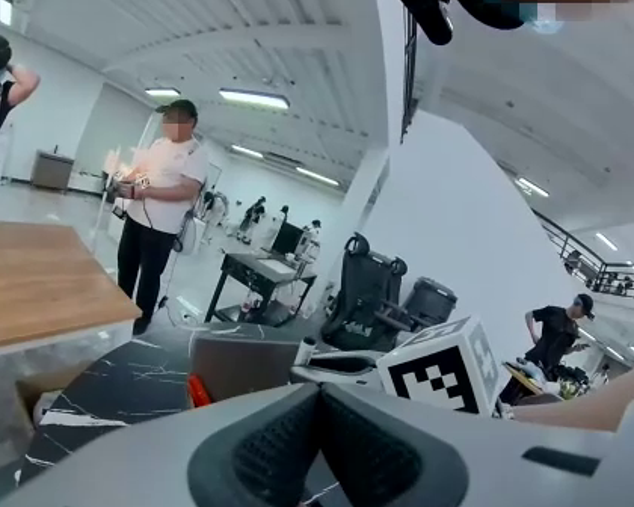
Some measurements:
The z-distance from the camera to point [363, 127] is 121.7 inches.
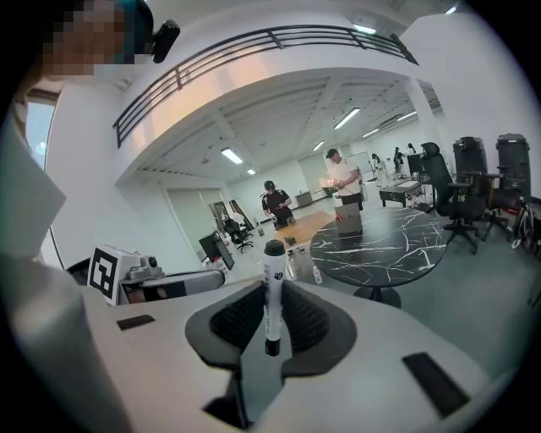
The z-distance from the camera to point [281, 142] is 160.3 inches.
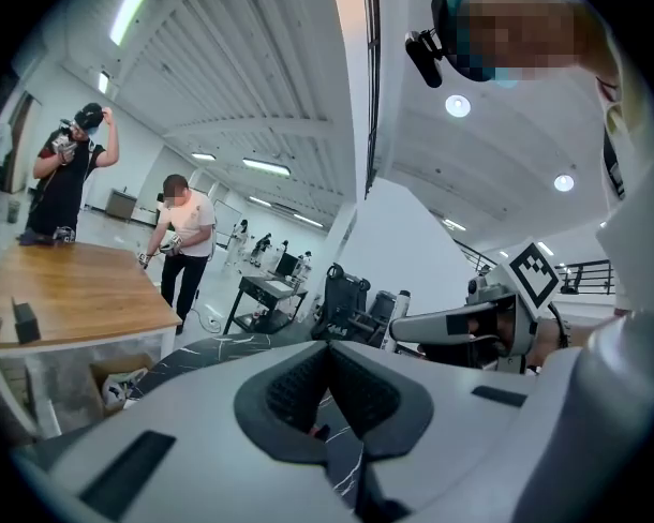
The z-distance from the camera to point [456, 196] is 214.8 inches.
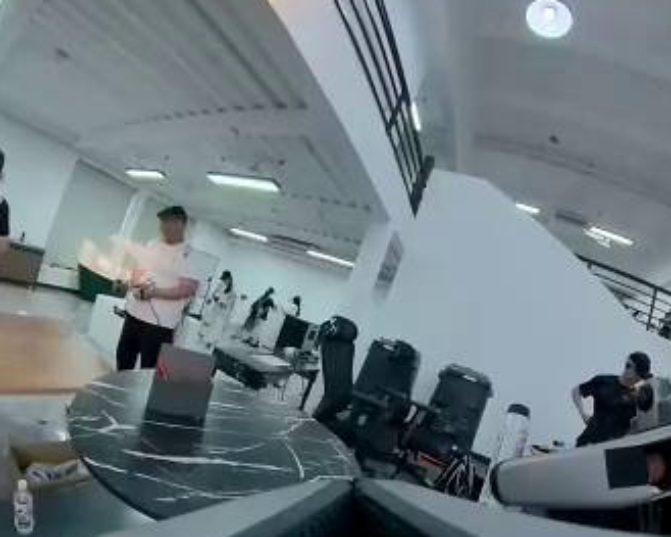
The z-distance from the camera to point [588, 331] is 130.9 inches.
